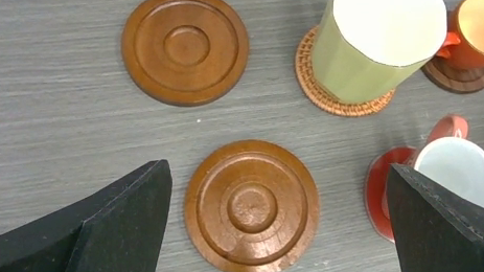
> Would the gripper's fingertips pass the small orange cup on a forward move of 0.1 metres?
Nope.
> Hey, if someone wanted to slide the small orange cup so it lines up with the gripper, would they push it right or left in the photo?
Left.
